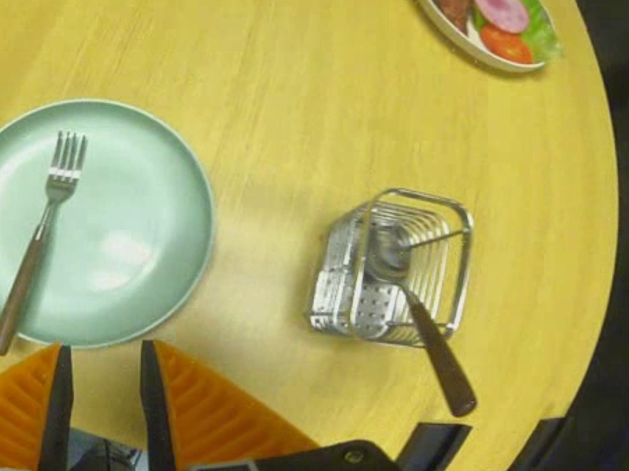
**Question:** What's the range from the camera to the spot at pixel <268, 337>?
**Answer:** Somewhere near 34.5 cm.

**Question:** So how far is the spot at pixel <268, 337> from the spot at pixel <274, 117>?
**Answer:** Approximately 20.6 cm.

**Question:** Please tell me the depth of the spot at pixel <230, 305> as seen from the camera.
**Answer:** Around 34.2 cm.

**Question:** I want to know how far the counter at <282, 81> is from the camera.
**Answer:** The counter at <282, 81> sits about 39.2 cm away.

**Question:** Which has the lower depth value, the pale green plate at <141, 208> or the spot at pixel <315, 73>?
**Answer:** That would be the pale green plate at <141, 208>.

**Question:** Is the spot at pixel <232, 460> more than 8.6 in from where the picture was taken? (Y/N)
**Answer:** N

